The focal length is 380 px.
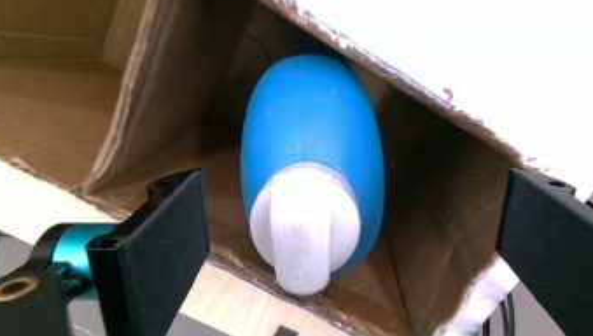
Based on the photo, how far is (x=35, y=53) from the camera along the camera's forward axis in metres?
0.24

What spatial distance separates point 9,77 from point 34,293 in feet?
0.61

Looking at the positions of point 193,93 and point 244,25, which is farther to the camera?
point 244,25

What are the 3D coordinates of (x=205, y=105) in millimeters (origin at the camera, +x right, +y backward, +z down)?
(-61, -265, -42)

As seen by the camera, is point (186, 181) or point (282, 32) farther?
point (282, 32)

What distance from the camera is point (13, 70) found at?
0.688 feet

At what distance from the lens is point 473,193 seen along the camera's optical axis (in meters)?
0.18

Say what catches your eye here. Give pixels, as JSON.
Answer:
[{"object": "white cap", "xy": [312, 177]}]

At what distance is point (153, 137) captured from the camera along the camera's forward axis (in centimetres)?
18.4

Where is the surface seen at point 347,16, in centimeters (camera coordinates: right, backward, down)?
(3.6, -27.2, -10.7)

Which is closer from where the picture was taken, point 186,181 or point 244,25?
point 186,181

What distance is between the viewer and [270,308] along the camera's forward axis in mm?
372

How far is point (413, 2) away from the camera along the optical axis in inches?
10.39

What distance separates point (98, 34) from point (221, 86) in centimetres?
9.6

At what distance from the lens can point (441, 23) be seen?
0.872 ft

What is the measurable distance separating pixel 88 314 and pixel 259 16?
1.24 metres

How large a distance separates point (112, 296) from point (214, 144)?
0.19 metres

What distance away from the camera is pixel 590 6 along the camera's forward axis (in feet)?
0.82
